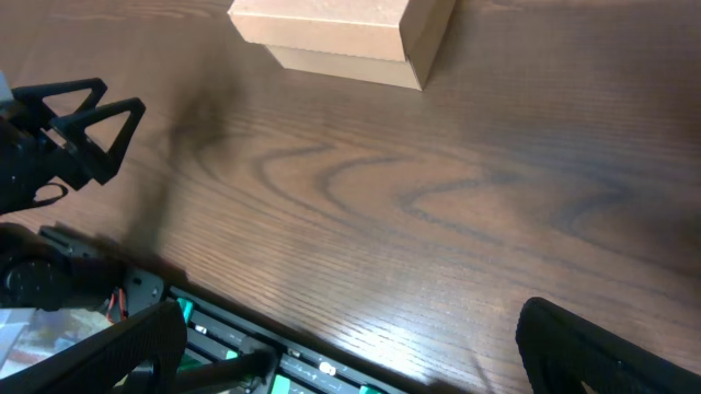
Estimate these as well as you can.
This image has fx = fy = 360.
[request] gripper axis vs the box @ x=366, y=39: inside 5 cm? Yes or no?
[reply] No.
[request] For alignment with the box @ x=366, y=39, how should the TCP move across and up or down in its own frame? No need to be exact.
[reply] 2 cm to the right and 7 cm up.
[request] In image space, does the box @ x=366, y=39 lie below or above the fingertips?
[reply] Above.
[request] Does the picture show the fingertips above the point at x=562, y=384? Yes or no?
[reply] Yes.
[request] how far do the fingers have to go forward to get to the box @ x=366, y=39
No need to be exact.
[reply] About 27 cm.
